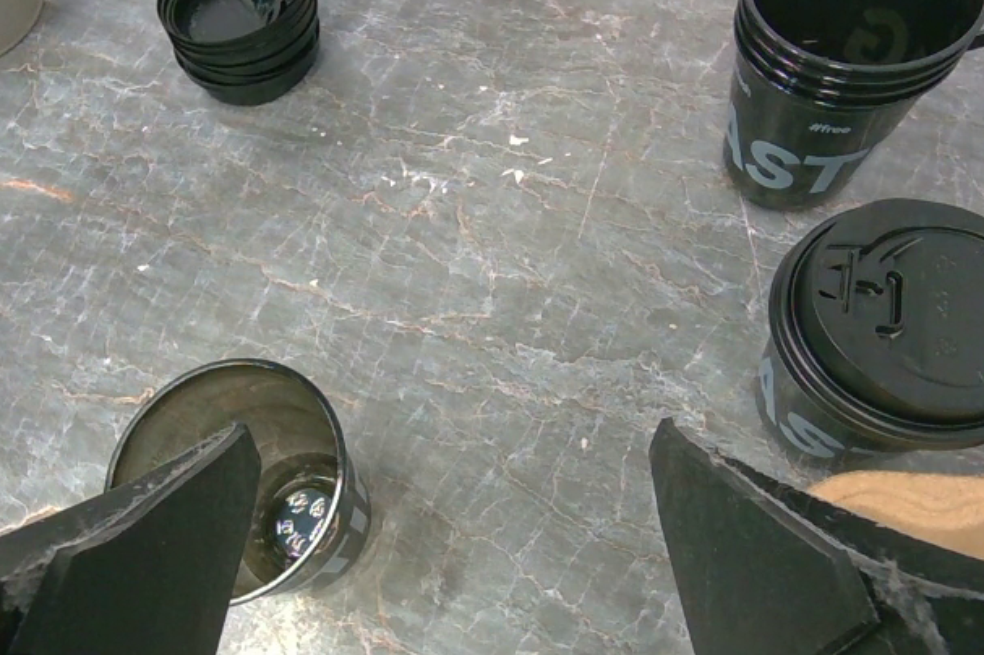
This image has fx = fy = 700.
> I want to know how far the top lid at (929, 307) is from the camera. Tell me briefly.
It's roughly 228mm from the lens.
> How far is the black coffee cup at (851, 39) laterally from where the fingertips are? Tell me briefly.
About 185mm right, I think.
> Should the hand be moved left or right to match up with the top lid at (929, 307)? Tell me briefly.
That's right.
